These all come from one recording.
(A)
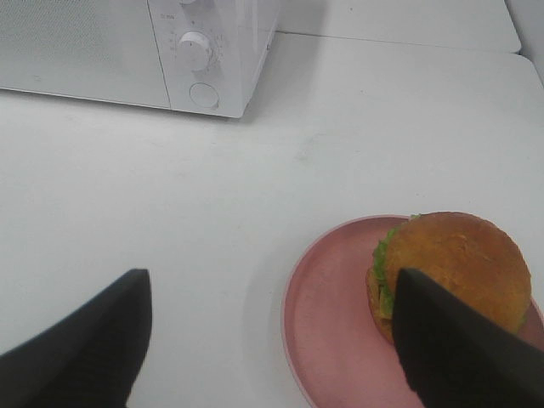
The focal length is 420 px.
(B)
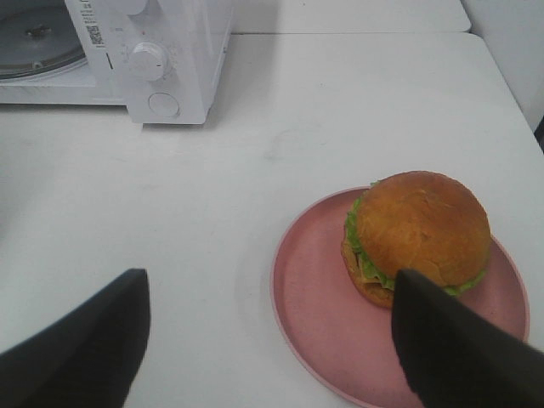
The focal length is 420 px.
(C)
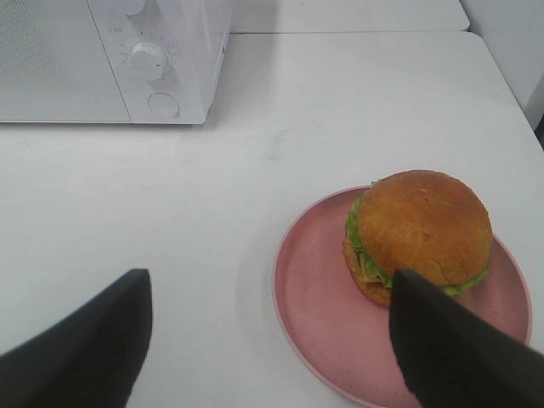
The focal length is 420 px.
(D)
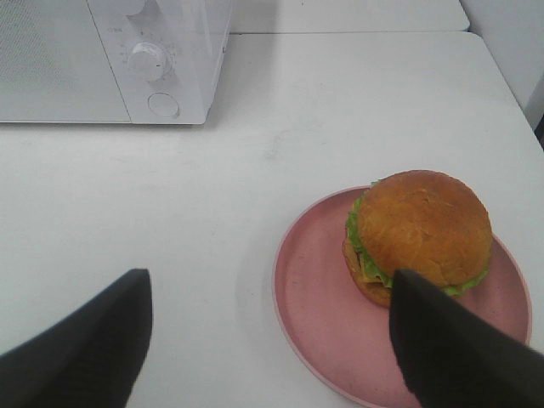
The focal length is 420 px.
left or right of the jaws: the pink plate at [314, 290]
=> Right.
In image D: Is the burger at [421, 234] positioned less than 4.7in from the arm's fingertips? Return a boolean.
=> False
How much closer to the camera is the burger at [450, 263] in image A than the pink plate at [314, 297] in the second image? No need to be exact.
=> 4in.
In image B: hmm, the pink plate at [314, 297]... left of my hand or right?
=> Right.
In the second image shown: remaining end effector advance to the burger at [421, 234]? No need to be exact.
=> 7in.
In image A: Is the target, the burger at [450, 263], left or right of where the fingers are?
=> Right.
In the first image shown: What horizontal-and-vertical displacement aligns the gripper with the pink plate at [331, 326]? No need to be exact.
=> 2in to the right; 7in down.
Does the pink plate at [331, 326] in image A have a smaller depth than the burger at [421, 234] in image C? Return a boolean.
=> False
